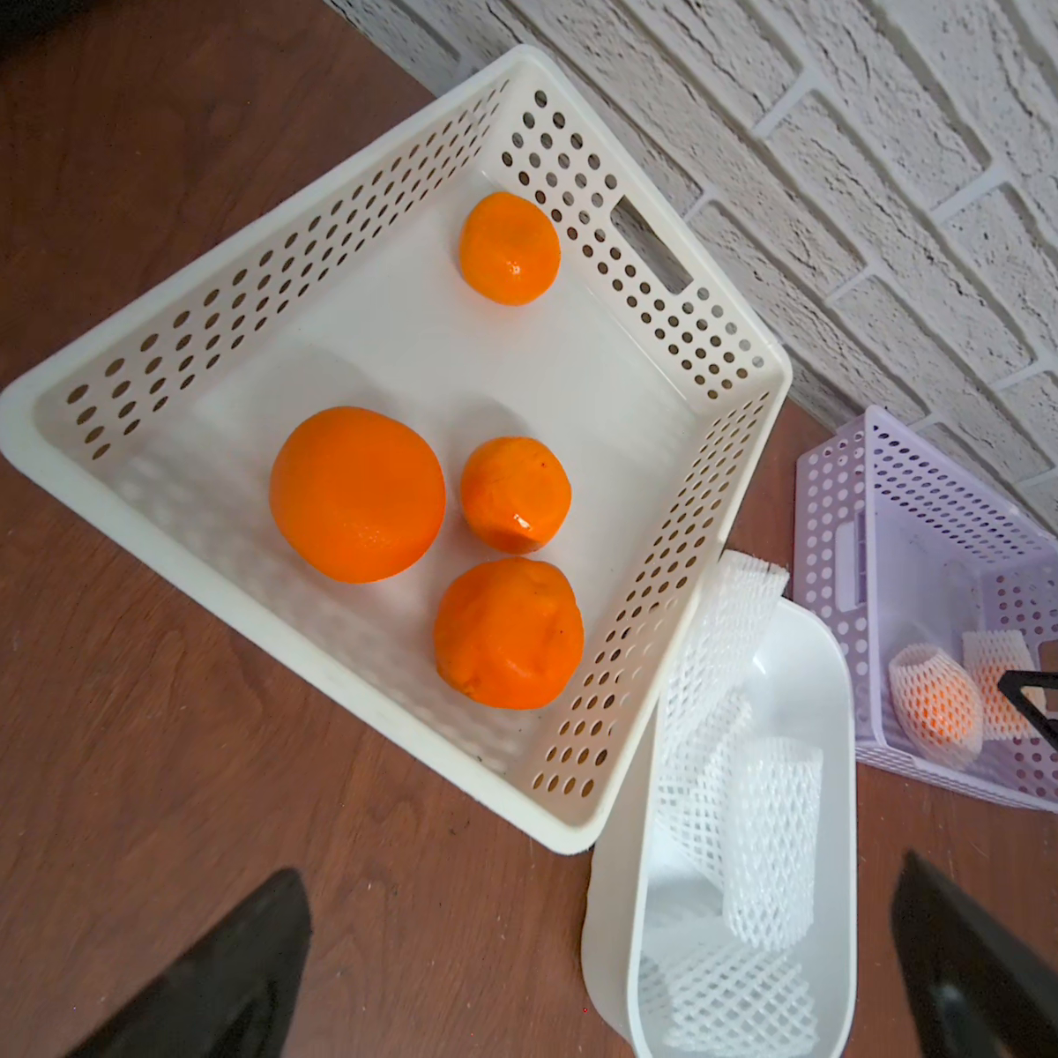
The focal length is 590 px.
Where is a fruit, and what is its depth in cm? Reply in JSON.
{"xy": [510, 244], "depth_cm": 35.5}
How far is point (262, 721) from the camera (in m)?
0.270
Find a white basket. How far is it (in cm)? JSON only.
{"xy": [328, 310], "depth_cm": 32.9}
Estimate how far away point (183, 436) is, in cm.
27.8
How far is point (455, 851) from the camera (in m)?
0.302
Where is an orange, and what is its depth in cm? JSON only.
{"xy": [357, 472], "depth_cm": 26.1}
